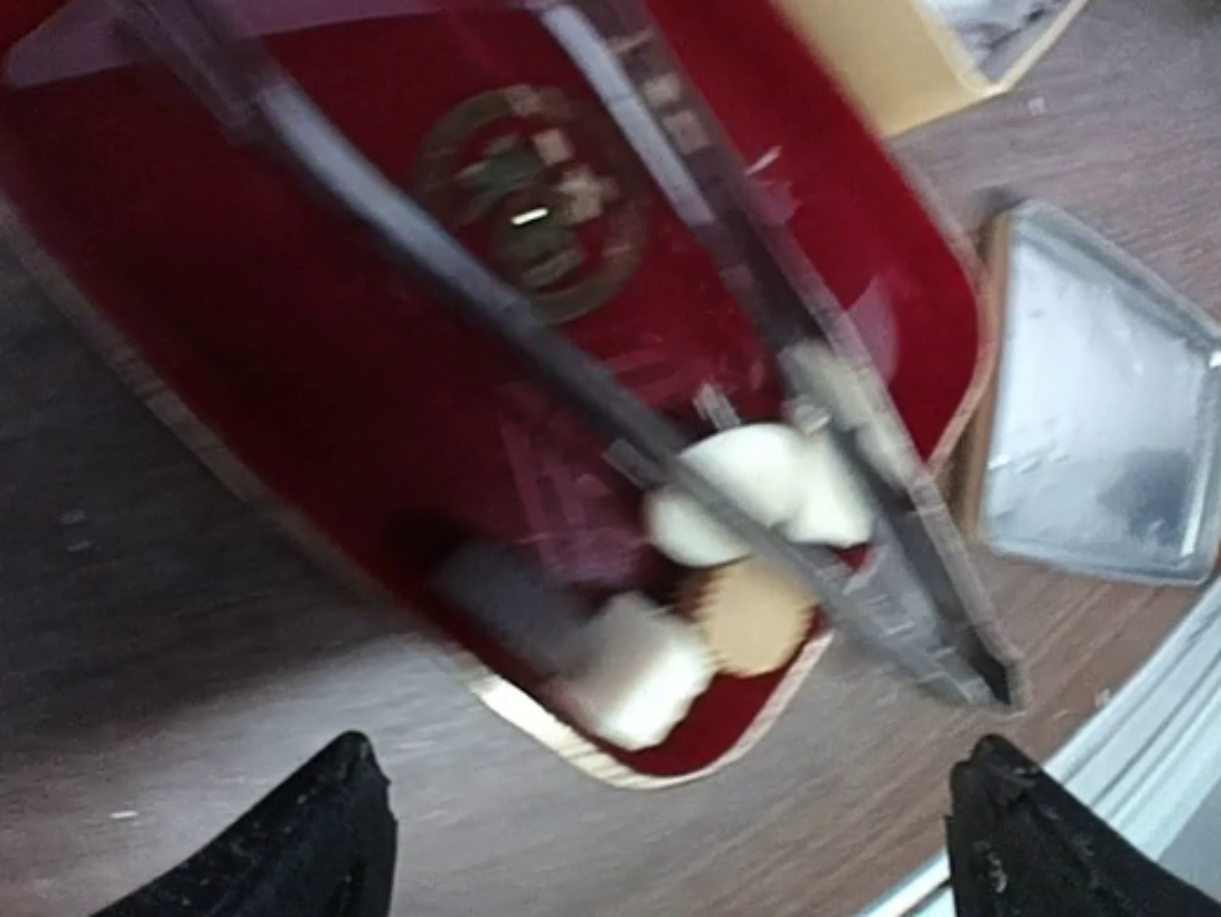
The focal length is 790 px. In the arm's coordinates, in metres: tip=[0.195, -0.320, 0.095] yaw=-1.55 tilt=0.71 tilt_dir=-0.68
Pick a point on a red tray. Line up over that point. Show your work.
Red tray: at (373, 423)
Going straight down, the gripper lands at: (523, 675)
Error right in the image ≈ -0.026 m
Error up in the image ≈ 0.049 m
Image right, in the arm's axes = (cos(yaw), sin(yaw)) = (cos(-1.55), sin(-1.55)) = (0.021, -1.000)
Image up, in the arm's axes = (-sin(yaw), cos(yaw)) = (1.000, 0.021)
Move = error right × image right + error up × image up = -0.026 × (0.021, -1.000) + 0.049 × (1.000, 0.021) = (0.048, 0.027) m
Target = tip + move = (0.195, -0.320) + (0.048, 0.027) = (0.243, -0.293) m
Length of the move = √(0.048² + 0.027²) = 0.055 m
Lined up before moving (within 0.02 m)? 0.055 ≥ 0.02, so no
